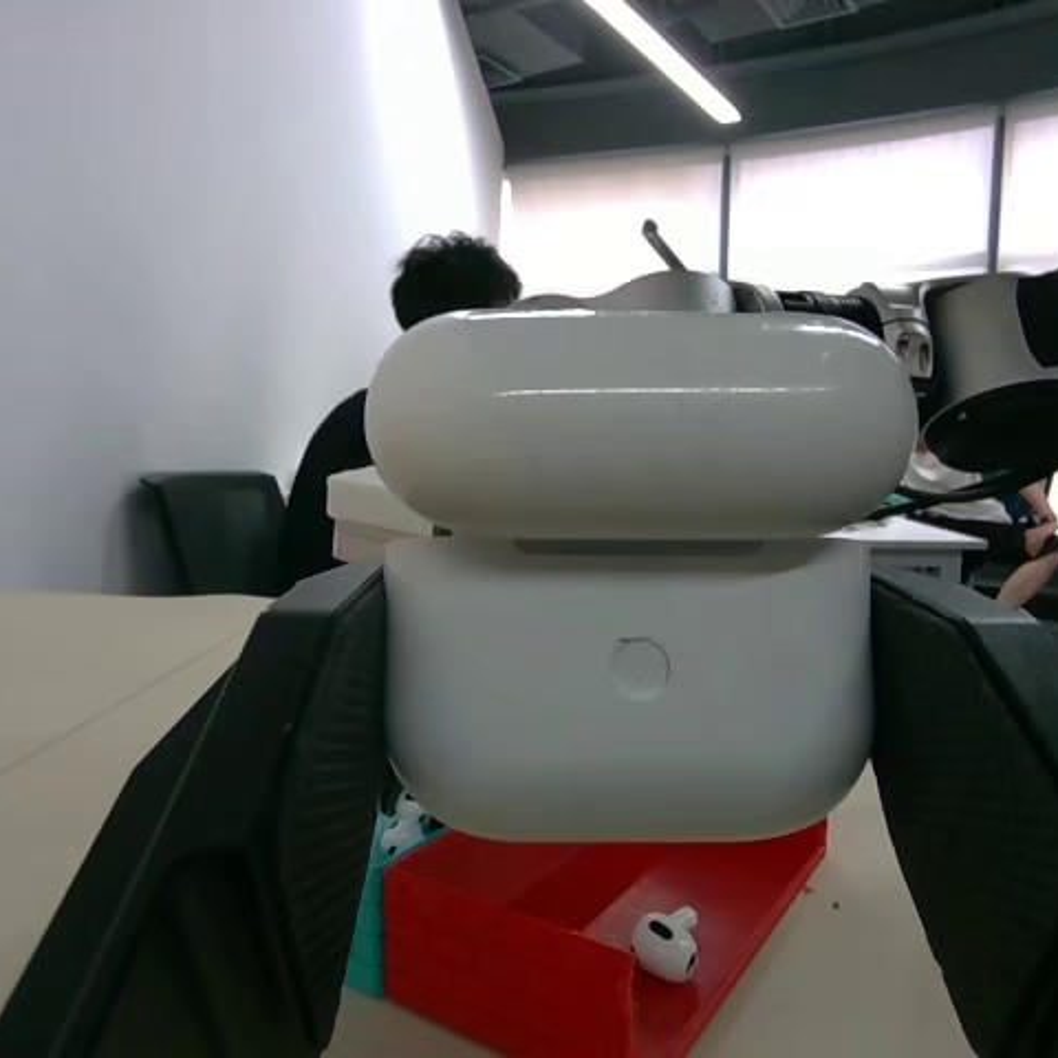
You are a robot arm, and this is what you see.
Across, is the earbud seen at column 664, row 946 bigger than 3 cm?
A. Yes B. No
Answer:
B.
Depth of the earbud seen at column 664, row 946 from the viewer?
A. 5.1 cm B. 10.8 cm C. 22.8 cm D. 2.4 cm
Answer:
C.
